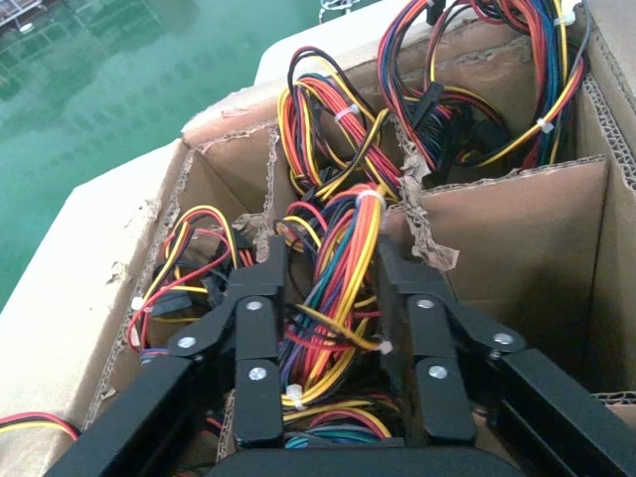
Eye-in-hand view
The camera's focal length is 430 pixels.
- Need to know the nearer one: the point at (409, 21) or the point at (360, 421).
= point at (360, 421)
- Need to know the nearer one: the point at (305, 171) or the point at (498, 314).
= point at (305, 171)
- Could you estimate how far the point at (245, 228) is from the camera, in mm? A rough figure will do. Just the number.
= 248
- What's the range from the camera to the point at (493, 264), in mm? A rough figure will do. Just the number.
= 237
- What's the camera depth reading for the point at (169, 329), in mm? A rough figure will do. Just the number.
= 236
- how far apart the point at (498, 314) and the point at (245, 228)
Give it in mm. A rough figure will do. Just the number.
= 167
- How far off is the point at (169, 329) from the point at (409, 21), in mm? A rough figure will do. Just the number.
= 216
